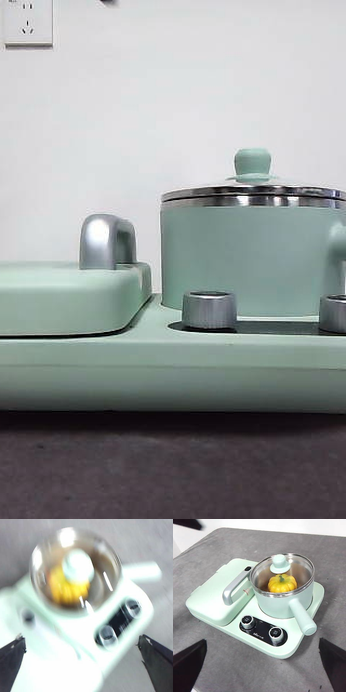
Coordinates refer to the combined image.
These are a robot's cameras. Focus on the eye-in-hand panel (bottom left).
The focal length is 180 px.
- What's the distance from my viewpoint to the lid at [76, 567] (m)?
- 0.26 m or so.
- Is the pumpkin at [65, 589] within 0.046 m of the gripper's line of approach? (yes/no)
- yes
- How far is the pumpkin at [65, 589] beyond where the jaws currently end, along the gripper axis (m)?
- About 0.19 m.
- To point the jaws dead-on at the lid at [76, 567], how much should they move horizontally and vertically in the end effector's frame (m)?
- Adjust 0.01 m to the left and 0.02 m up.
